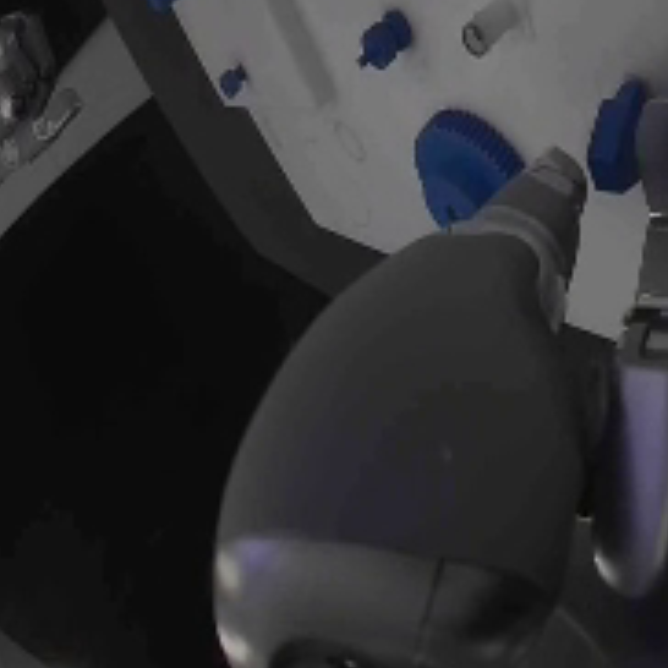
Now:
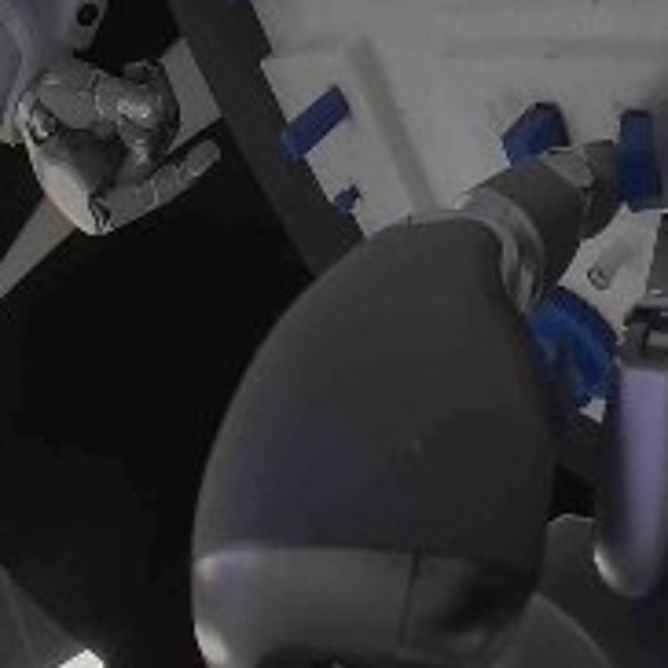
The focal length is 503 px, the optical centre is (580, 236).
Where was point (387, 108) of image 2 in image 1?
out of view
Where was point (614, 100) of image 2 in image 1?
out of view
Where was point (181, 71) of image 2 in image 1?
[110, 54]
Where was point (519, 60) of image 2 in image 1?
out of view
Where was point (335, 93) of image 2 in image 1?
out of view
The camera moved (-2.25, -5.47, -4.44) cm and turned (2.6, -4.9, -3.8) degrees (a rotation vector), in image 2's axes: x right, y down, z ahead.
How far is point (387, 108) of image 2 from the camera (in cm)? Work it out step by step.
Match in image 1: out of view, so can't triangulate
Depth by eye ≈ 24.4 cm
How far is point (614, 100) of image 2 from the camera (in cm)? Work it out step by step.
Match in image 1: out of view, so can't triangulate
Depth by eye ≈ 14.4 cm
